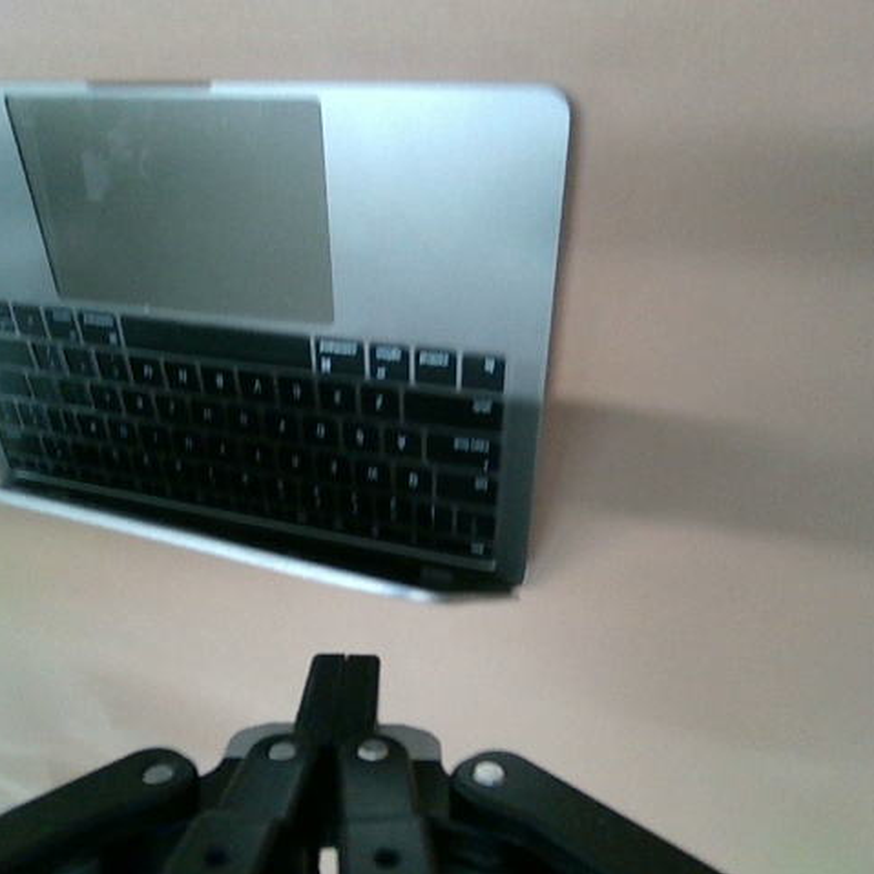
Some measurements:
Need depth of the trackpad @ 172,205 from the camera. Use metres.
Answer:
Looks like 0.276 metres.
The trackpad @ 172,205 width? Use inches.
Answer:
I'd say 3.4 inches.
